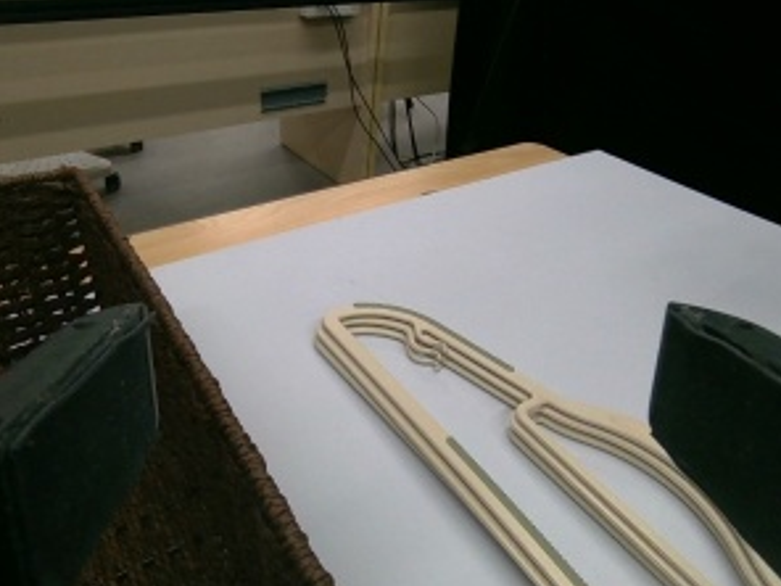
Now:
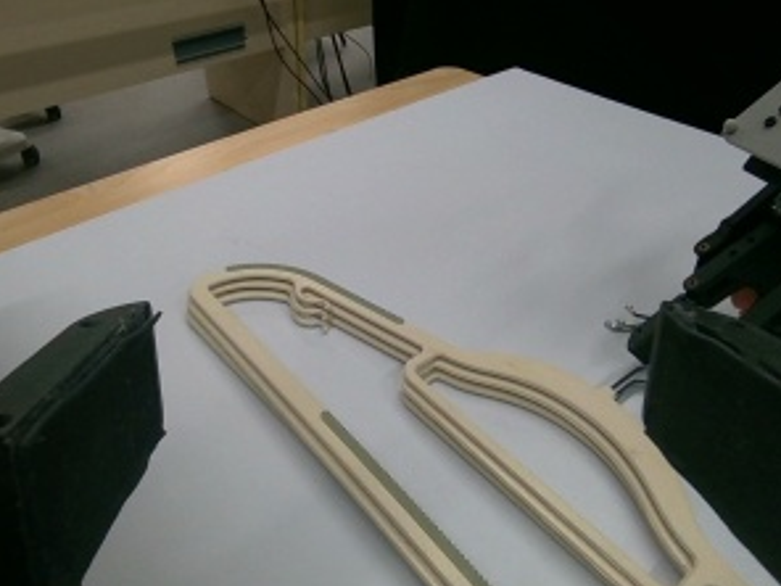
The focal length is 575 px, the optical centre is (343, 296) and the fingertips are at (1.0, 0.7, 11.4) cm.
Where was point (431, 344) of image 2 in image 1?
[539, 392]
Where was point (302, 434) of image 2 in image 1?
[427, 455]
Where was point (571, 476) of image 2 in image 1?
[671, 526]
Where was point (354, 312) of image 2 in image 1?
[468, 357]
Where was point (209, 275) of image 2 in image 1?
[339, 309]
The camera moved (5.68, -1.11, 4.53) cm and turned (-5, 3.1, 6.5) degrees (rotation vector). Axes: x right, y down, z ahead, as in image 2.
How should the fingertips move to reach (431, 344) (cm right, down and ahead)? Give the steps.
Same point in image 1: (539, 392)
Lens distortion: small
With the camera's turn undone = (539, 392) rotated by (5, -3.1, -6.5) degrees = (510, 320)
Parallax in x = 510 - 431 = 79 px
Pixels from centre = 510 - 343 = 167 px
Depth = (focal length × move right - pixels from centre × move ahead) / parallax = (575 × 5.68 - 167 × 4.53) / 79 = (3266 - 756.51) / 79 = 2509.49 / 79 = 31.8 cm
Right of the camera = (x - centre x) × depth / focal length = (431 - 343) × 31.8 / 575 = 4.9 cm
Down from the camera = (y - centre y) × depth / focal length = (344 - 296) × 31.8 / 575 = 2.7 cm
From the fingertips = (right, down, depth) - fingertips = (4.9, 2.7, 31.8) - (1.0, 0.7, 11.4) = (3.9, 2.0, 20.4) cm
Between the fingers? no
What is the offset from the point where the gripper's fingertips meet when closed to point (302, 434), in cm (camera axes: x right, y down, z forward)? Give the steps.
Same point in image 1: (427, 455)
Lens distortion: small
With the camera's turn undone = (427, 455) rotated by (5, -3.1, -6.5) degrees = (408, 393)
Parallax in x = 408 - 302 = 106 px
Pixels from centre = 408 - 343 = 65 px
Depth = (focal length × move right - pixels from centre × move ahead) / parallax = (575 × 5.68 - 65 × 4.53) / 106 = (3266 - 294.45) / 106 = 2971.55 / 106 = 28.0 cm
Right of the camera = (x - centre x) × depth / focal length = (302 - 343) × 28.0 / 575 = -2.0 cm
Down from the camera = (y - centre y) × depth / focal length = (434 - 296) × 28.0 / 575 = 6.7 cm
From the fingertips = (right, down, depth) - fingertips = (-2.0, 6.7, 28.0) - (1.0, 0.7, 11.4) = (-3.0, 6.0, 16.6) cm
Between the fingers? no
